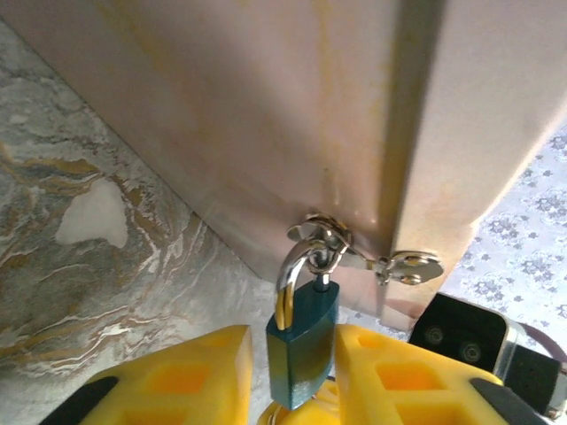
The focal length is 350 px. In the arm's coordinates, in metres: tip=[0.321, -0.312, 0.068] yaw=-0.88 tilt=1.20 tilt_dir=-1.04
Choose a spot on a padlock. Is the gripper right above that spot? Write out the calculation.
Padlock: at (301, 341)
Going straight down, the gripper lands at: (292, 343)
Offset right in the image ~ -0.005 m, ignoring height (the point only appears right of the landing spot because of the viewpoint)
Offset up in the image ~ 0.009 m
Image right, in the arm's axes = (cos(yaw), sin(yaw)) = (cos(-0.88), sin(-0.88)) = (0.637, -0.771)
Image up, in the arm's axes = (-sin(yaw), cos(yaw)) = (0.771, 0.637)
Move = offset right * image right + offset up * image up = -0.005 * (0.637, -0.771) + 0.009 * (0.771, 0.637) = (0.004, 0.010) m
New position = tip + move = (0.321, -0.312) + (0.004, 0.010) = (0.325, -0.302) m
Distance to move = sqrt(0.004**2 + 0.010**2) = 0.011 m
Lined up (within 0.02 m)? 0.011 < 0.02, so yes
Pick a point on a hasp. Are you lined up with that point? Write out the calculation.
Hasp: at (323, 241)
Going straight down, the gripper lands at: (292, 343)
Offset right in the image ~ 0.008 m
Offset up in the image ~ 0.031 m
Image right, in the arm's axes = (cos(yaw), sin(yaw)) = (cos(-0.88), sin(-0.88)) = (0.637, -0.771)
Image up, in the arm's axes = (-sin(yaw), cos(yaw)) = (0.771, 0.637)
Move = offset right * image right + offset up * image up = 0.008 * (0.637, -0.771) + 0.031 * (0.771, 0.637) = (0.029, 0.014) m
New position = tip + move = (0.321, -0.312) + (0.029, 0.014) = (0.350, -0.298) m
Distance to move = sqrt(0.029**2 + 0.014**2) = 0.032 m
Lined up (within 0.02 m)? 0.032 >= 0.02, so no
